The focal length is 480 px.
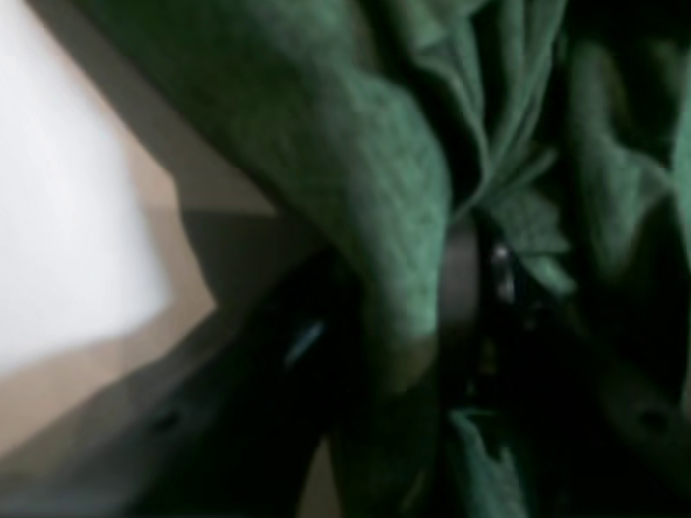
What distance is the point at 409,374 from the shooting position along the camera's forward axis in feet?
0.282

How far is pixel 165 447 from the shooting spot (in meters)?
0.061

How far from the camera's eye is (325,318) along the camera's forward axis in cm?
8.6

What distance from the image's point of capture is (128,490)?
0.182ft
